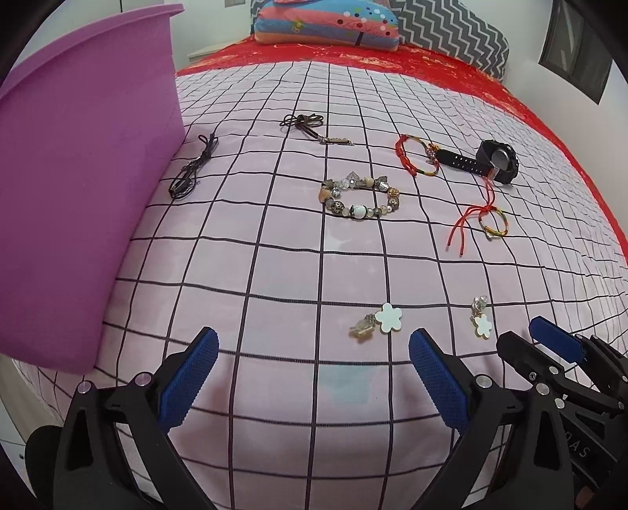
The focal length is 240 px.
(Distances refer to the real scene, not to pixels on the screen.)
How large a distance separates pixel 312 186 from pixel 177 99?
203 mm

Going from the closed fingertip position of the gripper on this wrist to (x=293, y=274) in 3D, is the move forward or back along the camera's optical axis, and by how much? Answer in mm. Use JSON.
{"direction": "forward", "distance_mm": 34}

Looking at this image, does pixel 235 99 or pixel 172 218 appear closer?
pixel 172 218

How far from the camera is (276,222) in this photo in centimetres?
18.4

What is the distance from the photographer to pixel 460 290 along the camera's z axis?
162 millimetres

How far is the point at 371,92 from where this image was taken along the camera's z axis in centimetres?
36.1

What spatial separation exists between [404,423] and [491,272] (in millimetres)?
146

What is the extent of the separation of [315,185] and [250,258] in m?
0.092

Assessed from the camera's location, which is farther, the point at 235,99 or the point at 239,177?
the point at 235,99

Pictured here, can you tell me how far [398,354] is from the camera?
0.140 meters

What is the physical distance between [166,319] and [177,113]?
239mm

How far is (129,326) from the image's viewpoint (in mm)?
134

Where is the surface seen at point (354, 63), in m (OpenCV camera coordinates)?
(0.118, -0.584, 0.522)

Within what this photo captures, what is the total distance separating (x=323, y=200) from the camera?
0.200 meters

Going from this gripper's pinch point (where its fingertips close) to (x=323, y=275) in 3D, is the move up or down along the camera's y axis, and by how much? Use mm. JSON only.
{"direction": "up", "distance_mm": 25}

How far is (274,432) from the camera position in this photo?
113 millimetres

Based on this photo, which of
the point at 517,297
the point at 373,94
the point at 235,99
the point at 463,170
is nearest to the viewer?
the point at 517,297

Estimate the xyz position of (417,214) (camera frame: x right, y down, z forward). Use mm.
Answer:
(93, -44, 202)

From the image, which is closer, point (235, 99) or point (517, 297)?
point (517, 297)

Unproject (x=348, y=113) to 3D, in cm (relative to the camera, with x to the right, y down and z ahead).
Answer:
(4.9, -21.2, 29.5)

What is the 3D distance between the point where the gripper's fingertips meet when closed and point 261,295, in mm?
44

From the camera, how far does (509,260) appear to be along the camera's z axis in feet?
0.583

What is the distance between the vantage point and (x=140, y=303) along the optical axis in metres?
0.143

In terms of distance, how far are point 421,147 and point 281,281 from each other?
250 mm

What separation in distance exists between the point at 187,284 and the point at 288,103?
29.8 cm

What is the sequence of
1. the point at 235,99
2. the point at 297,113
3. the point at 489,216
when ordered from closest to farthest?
the point at 489,216 → the point at 297,113 → the point at 235,99

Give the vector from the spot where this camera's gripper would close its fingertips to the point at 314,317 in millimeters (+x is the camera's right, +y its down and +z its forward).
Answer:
(1, 0, 20)
